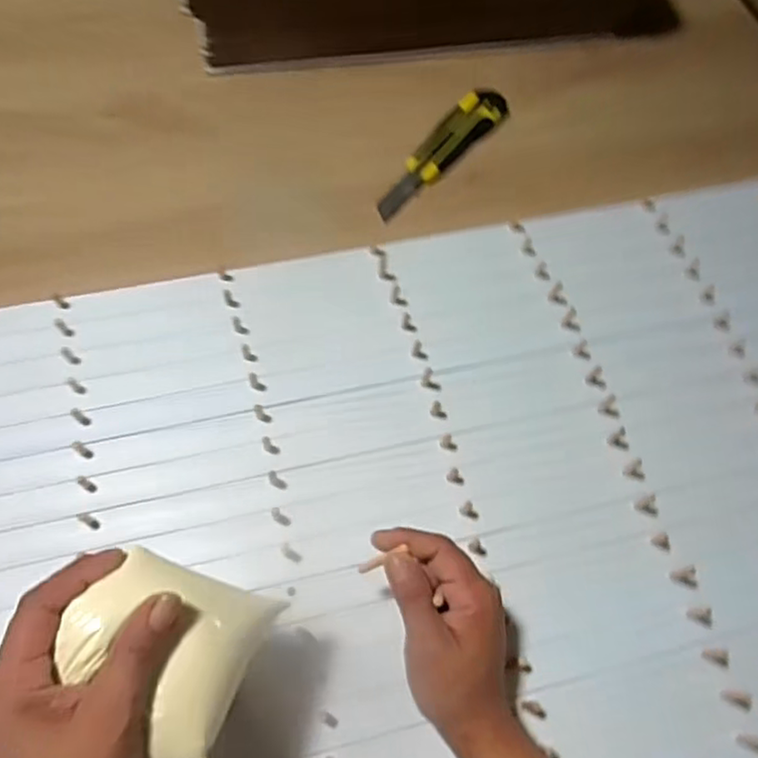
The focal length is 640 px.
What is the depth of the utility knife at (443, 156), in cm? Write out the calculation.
Edges: (376, 206), (501, 94)
Actual span across the line of sight ~ 17.1 cm
Span in the image = sqrt((501 - 376)**2 + (206 - 94)**2) = 168 px
Depth = focal length * actual span / span in the image = 640 * 17.1 / 168 = 65.1 cm
